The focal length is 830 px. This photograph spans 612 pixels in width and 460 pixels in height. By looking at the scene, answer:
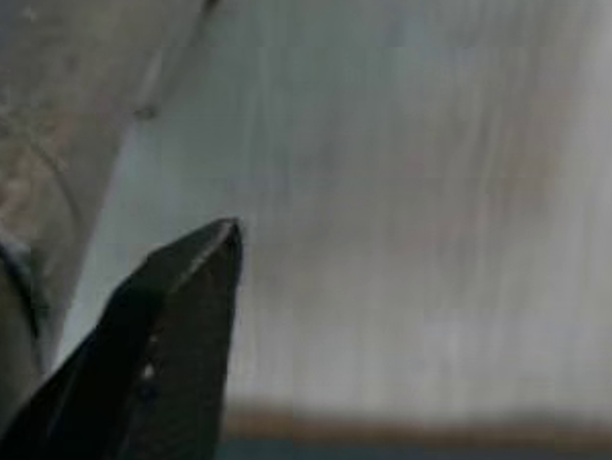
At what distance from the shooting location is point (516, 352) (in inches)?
27.69

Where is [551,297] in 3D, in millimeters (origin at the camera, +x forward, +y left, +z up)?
(677, -204, -56)

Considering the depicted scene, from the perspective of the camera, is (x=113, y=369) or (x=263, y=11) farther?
(x=263, y=11)

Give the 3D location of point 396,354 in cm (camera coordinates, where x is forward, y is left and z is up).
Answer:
(70.7, -7.7, -10.4)

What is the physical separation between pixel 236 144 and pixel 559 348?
12.81 inches

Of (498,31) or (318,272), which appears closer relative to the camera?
(498,31)

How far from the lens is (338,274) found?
0.671 meters

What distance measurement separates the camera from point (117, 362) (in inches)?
3.18

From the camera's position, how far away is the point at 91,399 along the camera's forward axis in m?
0.078

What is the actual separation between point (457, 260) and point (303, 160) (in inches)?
5.91

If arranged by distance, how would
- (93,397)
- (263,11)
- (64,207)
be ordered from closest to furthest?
(93,397) < (64,207) < (263,11)

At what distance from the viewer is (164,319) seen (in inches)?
3.38

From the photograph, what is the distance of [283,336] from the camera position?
27.54 inches

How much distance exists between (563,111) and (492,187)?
81 mm

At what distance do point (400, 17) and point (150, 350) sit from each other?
0.512 metres

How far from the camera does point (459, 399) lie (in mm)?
727

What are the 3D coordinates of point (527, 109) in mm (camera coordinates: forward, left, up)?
(595, -164, 89)

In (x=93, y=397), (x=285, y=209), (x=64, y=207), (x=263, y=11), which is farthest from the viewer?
(x=285, y=209)

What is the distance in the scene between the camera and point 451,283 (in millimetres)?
672

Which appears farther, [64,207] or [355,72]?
[355,72]

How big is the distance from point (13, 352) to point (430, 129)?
1.758 feet

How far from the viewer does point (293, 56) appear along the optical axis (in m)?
0.580

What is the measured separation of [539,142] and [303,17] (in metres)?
0.200
